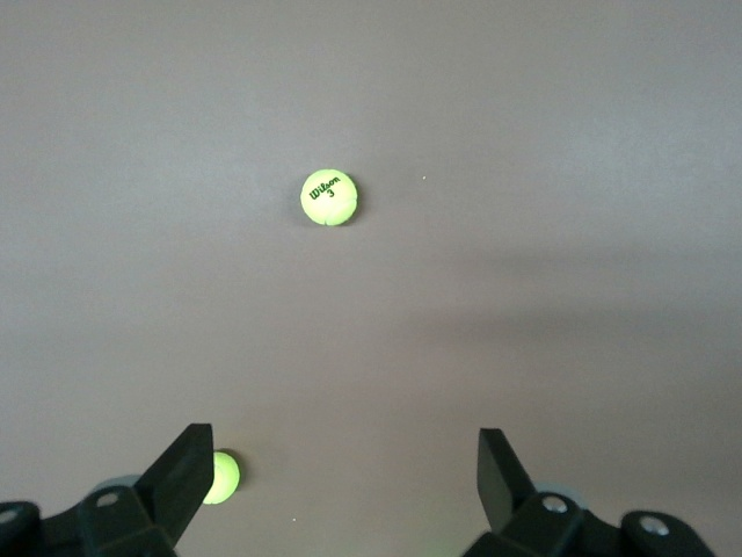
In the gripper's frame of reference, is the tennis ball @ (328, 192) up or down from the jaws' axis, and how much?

The gripper should go 0.137 metres up.

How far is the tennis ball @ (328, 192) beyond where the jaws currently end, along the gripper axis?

Still 0.375 metres.

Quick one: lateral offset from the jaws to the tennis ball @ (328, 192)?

0.044 metres left, roughly.

